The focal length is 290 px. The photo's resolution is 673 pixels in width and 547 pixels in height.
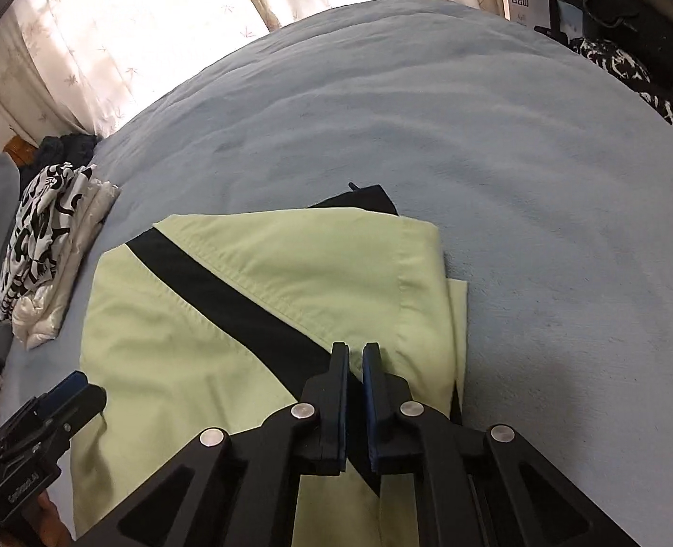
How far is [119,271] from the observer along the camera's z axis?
0.758 feet

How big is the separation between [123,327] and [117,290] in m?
0.04

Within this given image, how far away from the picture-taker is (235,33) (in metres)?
1.02

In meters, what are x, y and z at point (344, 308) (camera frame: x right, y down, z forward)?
(0.004, 0.018, 0.155)

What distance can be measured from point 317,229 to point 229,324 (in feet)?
0.26

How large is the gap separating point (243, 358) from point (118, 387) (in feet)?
0.43

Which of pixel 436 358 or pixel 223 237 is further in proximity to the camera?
pixel 223 237

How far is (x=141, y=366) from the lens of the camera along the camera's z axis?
0.593 ft

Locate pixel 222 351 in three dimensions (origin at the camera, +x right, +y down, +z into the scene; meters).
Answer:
(-0.070, 0.047, 0.168)

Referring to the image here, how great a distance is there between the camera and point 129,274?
22.5 centimetres

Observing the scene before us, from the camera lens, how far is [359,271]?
16.1cm

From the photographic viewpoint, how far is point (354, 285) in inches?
6.27

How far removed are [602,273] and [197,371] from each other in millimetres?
251

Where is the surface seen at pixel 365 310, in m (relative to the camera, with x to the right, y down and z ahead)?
(0.015, 0.019, 0.151)

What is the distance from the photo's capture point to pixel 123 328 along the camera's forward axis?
20.0 cm

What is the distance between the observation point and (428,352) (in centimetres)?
12.9

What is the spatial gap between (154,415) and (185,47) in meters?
1.64

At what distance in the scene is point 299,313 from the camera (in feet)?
0.53

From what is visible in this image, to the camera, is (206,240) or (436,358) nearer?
(436,358)

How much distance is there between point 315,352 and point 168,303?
125 mm
